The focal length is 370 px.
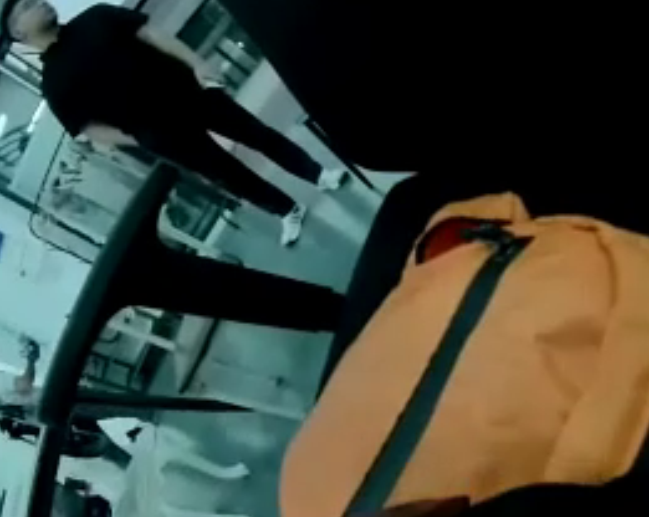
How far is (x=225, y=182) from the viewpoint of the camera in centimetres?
193.7

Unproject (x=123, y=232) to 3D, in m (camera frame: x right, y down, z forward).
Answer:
(-0.183, -0.026, 0.355)

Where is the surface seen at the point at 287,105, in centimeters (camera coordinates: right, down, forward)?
(-38.7, -139.9, 358.2)

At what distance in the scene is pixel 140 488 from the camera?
3.615ft

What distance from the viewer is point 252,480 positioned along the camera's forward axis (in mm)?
1364

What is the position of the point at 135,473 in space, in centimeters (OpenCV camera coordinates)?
(-65.3, 65.0, 113.7)

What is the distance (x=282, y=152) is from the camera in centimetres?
194.6

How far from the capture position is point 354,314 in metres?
0.422

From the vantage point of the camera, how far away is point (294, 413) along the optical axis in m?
1.245

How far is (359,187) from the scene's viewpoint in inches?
70.17

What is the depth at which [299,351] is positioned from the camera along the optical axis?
1.499 metres

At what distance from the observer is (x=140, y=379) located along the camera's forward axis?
360.1cm
